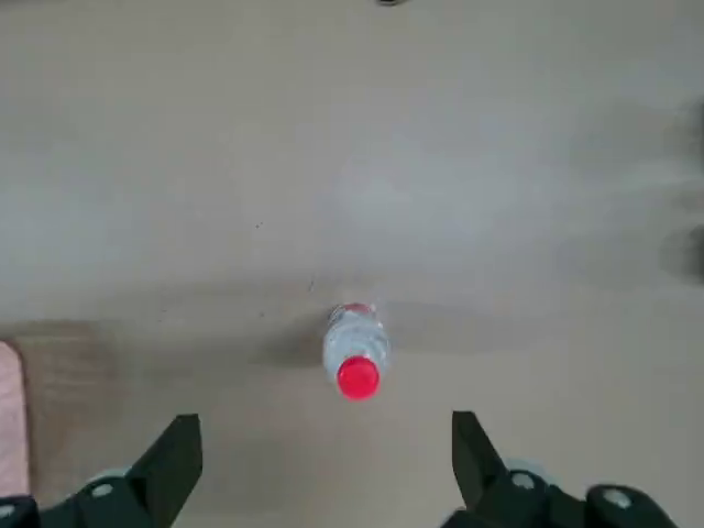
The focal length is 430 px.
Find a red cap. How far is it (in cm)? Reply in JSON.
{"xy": [358, 374], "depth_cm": 31.3}
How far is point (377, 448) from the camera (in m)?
0.537
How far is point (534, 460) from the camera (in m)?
0.535
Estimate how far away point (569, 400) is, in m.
0.529
